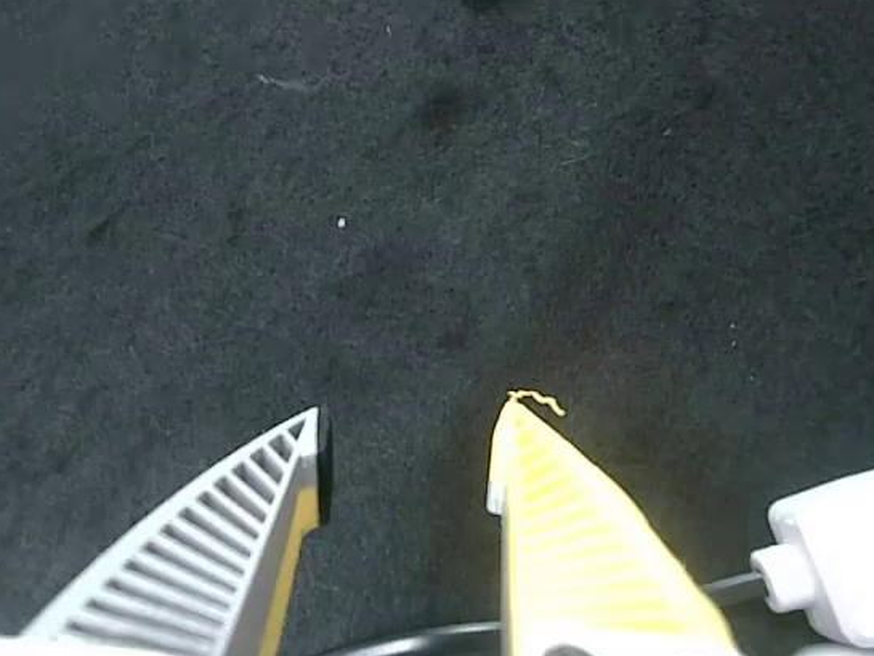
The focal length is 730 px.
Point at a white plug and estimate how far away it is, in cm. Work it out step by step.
Location: (825, 568)
Endpoints: (821, 486), (821, 634)
Apparent span = 634 - 486 = 148 px
Actual span: about 2.8 cm
Depth = focal length * actual span / apparent span = 730 * 2.8 / 148 = 13.8 cm
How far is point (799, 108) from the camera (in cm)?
18.1
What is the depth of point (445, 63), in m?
0.198
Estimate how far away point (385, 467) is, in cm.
17.1
